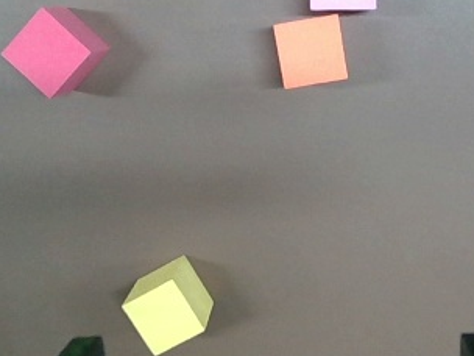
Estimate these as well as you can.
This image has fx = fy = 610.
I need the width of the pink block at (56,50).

7.0 cm

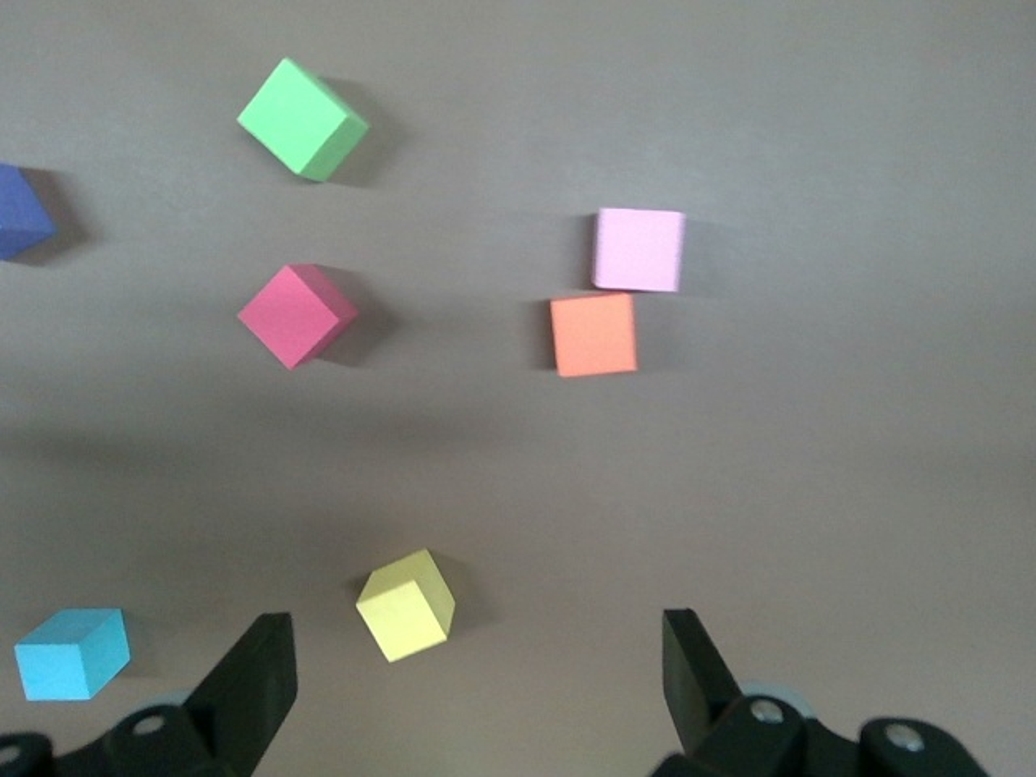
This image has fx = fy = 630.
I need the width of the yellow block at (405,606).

7.6 cm

